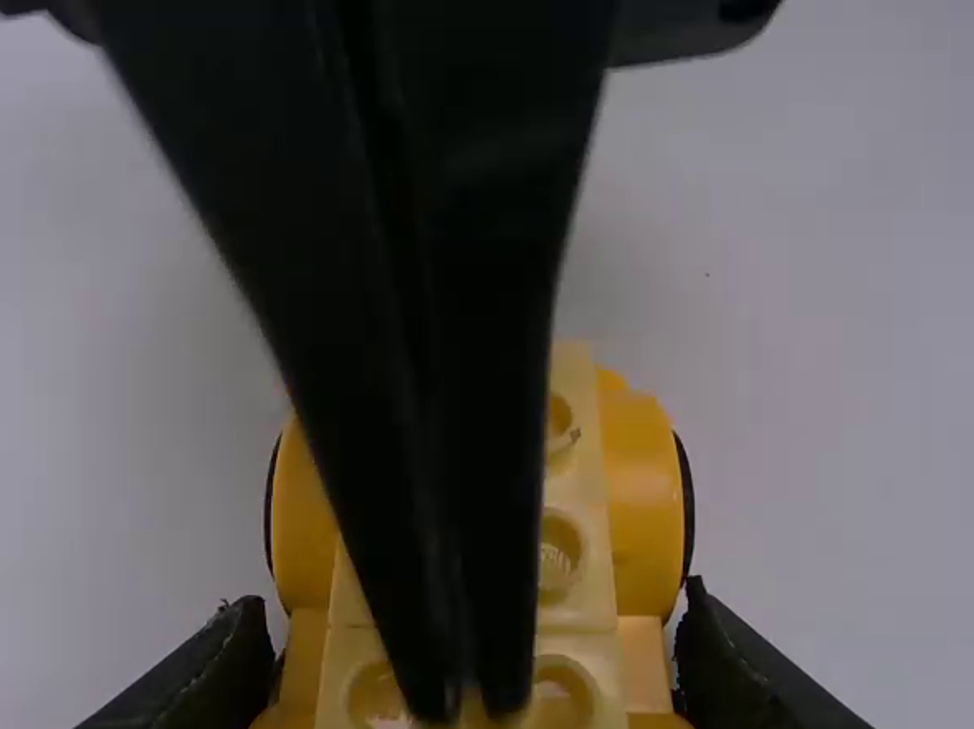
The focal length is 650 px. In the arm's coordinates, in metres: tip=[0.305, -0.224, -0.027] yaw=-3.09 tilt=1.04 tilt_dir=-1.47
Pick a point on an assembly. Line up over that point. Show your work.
Assembly: pixel (571, 571)
Going straight down, the gripper lands at: (462, 637)
Error right in the picture ≈ 0.015 m
Error up in the picture ≈ 0.000 m
Picture right, in the arm's axes = (cos(yaw), sin(yaw)) = (cos(-3.09), sin(-3.09)) = (-0.999, -0.052)
Picture up, in the arm's axes = (-sin(yaw), cos(yaw)) = (0.052, -0.999)
Move = error right × picture right + error up × picture up = 0.015 × (-0.999, -0.052) + 0.000 × (0.052, -0.999) = (-0.015, -0.001) m
Target = tip + move = (0.305, -0.224) + (-0.015, -0.001) = (0.290, -0.225) m
Length of the move = √((-0.015)² + (-0.001)²) = 0.015 m
Lined up to begin with (within 0.02 m)? 0.015 < 0.02, so yes
